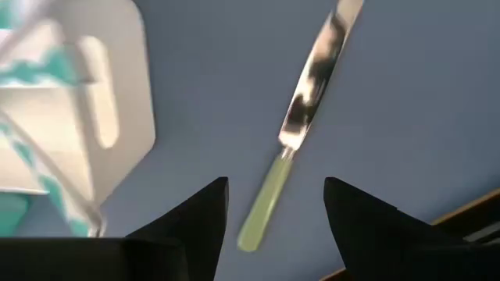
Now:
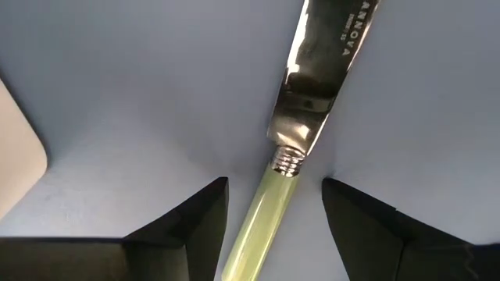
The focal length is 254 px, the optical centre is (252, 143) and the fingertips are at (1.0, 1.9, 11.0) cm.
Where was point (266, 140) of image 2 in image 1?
[276, 141]
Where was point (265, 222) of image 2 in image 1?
[268, 196]
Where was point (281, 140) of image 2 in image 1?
[284, 143]
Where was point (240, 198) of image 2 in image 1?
[255, 180]
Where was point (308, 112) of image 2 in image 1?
[300, 125]
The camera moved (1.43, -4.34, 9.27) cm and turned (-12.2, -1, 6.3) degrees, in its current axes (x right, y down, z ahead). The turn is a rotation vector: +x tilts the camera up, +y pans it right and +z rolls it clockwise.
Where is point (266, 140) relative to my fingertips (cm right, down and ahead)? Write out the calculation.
Match in image 1: (276, 141)
Lens distortion: small
Without the rotation = (276, 141) rotated by (12.2, 1, -6.3) degrees = (278, 83)
Disparity in y = 83 - 140 = -57 px
Pixels from centre = 83 - 143 = -60 px
Depth = (focal length * move down - pixels from centre * move ahead) / disparity = (254 * (-4.34) - (-60) * 9.27) / (-57) = (-1102.36 - (-556.2)) / (-57) = -546.16 / (-57) = 9.6 cm
Right of the camera = (x - centre x) * depth / focal length = (266 - 252) * 9.6 / 254 = 0.5 cm
Down from the camera = (y - centre y) * depth / focal length = (140 - 143) * 9.6 / 254 = -0.1 cm
Offset = (right, down, depth) - fingertips = (0.5, -0.1, 9.6) - (1.0, 1.9, 11.0) = (-0.5, -2.0, -1.4) cm
Between the fingers? no
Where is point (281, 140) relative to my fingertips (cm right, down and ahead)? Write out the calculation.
Match in image 1: (284, 143)
Lens distortion: small
Without the rotation = (284, 143) rotated by (12.2, 1, -6.3) degrees = (286, 84)
Disparity in y = 84 - 140 = -56 px
Pixels from centre = 84 - 143 = -59 px
Depth = (focal length * move down - pixels from centre * move ahead) / disparity = (254 * (-4.34) - (-59) * 9.27) / (-56) = (-1102.36 - (-546.93)) / (-56) = -555.43 / (-56) = 9.9 cm
Right of the camera = (x - centre x) * depth / focal length = (281 - 252) * 9.9 / 254 = 1.1 cm
Down from the camera = (y - centre y) * depth / focal length = (140 - 143) * 9.9 / 254 = -0.1 cm
Offset = (right, down, depth) - fingertips = (1.1, -0.1, 9.9) - (1.0, 1.9, 11.0) = (0.1, -2.0, -1.1) cm
Between the fingers? no
